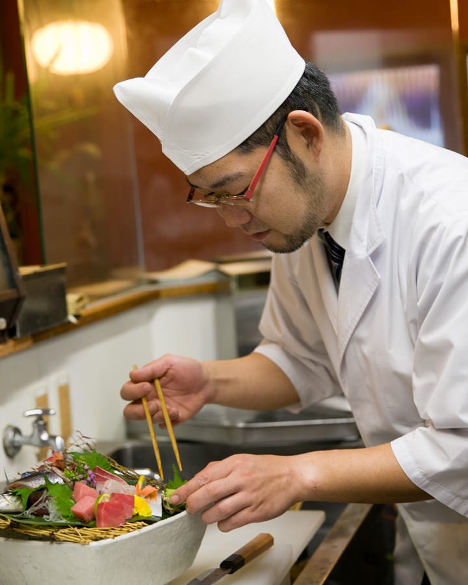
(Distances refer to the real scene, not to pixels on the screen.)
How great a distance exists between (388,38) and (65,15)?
1.03 meters

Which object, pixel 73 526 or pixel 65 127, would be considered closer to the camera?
pixel 73 526

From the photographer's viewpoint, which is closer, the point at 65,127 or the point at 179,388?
the point at 179,388

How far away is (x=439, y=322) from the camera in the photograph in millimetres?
1355

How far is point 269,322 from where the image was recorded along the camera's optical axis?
191 centimetres

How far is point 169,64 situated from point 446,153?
0.54 meters

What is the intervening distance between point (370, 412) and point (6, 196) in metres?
1.42

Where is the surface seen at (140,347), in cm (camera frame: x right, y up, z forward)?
(-30, -17, 265)

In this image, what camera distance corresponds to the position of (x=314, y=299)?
1.76 m

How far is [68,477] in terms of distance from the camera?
4.35 ft

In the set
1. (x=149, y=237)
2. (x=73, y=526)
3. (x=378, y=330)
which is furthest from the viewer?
(x=149, y=237)

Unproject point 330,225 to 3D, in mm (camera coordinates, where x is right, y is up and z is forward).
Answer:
(185, 129, 1595)

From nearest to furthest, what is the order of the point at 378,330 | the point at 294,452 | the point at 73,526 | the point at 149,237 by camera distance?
the point at 73,526
the point at 378,330
the point at 294,452
the point at 149,237

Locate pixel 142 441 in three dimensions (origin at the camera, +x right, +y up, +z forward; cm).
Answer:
(-26, -42, 238)

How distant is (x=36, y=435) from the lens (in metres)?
1.74

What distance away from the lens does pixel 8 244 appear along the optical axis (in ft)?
5.57

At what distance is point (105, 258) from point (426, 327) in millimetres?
1373

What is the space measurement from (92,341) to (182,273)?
59cm

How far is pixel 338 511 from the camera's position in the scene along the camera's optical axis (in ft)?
7.09

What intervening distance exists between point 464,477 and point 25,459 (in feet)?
3.13

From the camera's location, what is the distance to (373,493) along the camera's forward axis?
4.47 feet

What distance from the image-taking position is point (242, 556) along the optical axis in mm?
1479

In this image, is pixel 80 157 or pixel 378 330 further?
pixel 80 157
